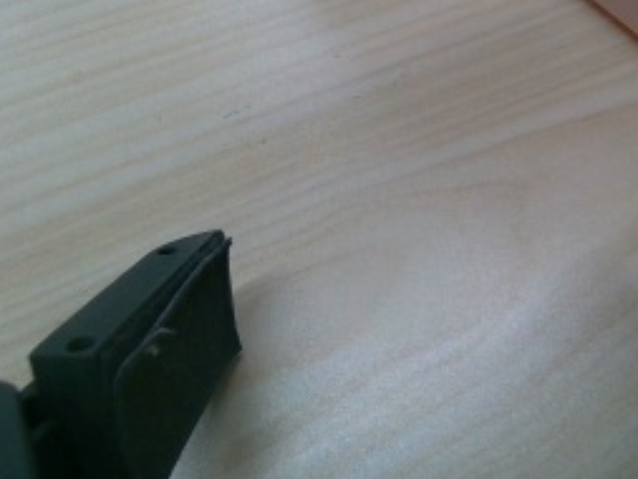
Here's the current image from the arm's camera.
Quick one: depth of pixel (102, 109)? Measure in metres. Just the number.
=> 0.136
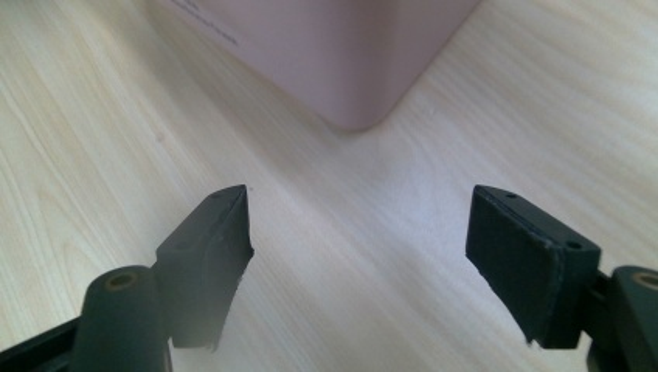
Quick one: depth of pixel (494, 65)? Measure in metres. Just the number.
=> 0.187
